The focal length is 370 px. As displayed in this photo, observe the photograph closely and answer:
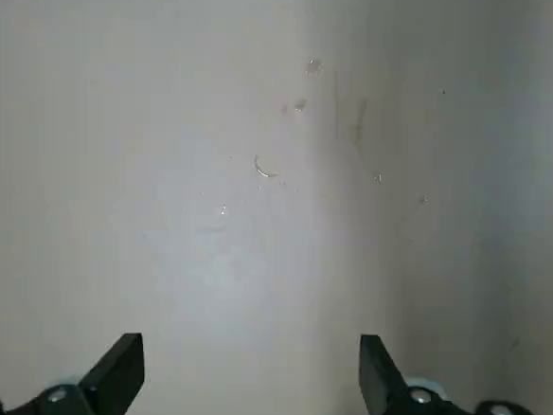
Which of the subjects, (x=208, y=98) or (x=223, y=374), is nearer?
(x=208, y=98)

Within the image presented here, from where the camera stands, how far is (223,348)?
1.909 feet

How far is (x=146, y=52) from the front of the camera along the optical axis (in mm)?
510

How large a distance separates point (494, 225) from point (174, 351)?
20.71 inches

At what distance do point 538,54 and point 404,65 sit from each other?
0.556ft

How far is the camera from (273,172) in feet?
1.734

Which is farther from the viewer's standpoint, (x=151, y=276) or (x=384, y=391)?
(x=151, y=276)

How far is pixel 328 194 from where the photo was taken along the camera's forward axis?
20.84 inches

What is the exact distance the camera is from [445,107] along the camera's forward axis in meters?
0.499

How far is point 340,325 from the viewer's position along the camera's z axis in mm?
564

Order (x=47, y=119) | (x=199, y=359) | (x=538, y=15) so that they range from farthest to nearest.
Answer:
(x=199, y=359), (x=47, y=119), (x=538, y=15)

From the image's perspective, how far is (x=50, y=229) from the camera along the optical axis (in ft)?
1.841

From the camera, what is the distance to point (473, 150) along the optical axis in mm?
507

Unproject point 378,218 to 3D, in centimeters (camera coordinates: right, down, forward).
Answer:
(14.7, 1.6, 53.1)

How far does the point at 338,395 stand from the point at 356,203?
317 mm

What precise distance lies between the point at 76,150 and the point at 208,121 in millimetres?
203

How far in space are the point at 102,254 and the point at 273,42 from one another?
0.402 meters

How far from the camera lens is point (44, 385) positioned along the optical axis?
0.611m

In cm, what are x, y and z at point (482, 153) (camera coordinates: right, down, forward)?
(28.3, -7.5, 50.7)

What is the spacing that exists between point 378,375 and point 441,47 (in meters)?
0.495

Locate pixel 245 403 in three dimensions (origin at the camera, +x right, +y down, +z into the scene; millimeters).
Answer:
(-51, 326, 598)

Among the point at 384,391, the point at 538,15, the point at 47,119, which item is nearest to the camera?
the point at 384,391

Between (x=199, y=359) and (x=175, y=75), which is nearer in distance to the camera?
(x=175, y=75)
